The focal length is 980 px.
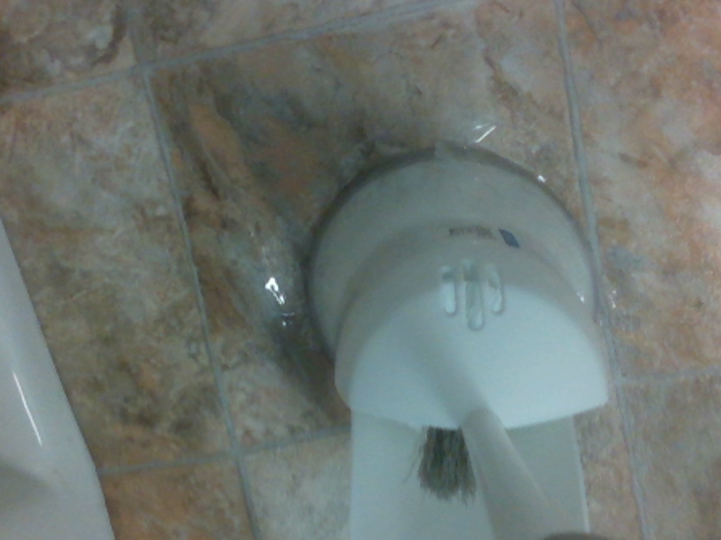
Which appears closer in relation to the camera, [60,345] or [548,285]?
[548,285]

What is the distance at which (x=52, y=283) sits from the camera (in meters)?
0.499

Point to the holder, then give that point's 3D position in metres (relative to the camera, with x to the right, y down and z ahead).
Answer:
(469, 303), at (0.035, 0.011, 0.313)

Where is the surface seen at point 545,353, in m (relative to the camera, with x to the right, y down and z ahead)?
(0.058, 0.026, 0.308)

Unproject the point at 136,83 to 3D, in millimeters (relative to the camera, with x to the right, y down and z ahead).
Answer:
(-109, -91, 474)

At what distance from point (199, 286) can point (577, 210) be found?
190 millimetres

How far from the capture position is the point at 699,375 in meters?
0.491

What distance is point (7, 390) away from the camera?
492 millimetres

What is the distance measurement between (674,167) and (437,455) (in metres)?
0.190

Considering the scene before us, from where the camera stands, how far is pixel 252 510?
1.696ft

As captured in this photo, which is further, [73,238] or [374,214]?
[73,238]

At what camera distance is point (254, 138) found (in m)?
0.477

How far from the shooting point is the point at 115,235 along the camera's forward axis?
0.492m

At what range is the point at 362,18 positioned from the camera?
463 millimetres

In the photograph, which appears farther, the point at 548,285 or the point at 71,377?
the point at 71,377

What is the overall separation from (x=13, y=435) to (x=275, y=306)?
0.149 m

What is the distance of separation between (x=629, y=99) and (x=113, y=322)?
27.6 centimetres

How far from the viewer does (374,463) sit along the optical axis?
1.253 feet
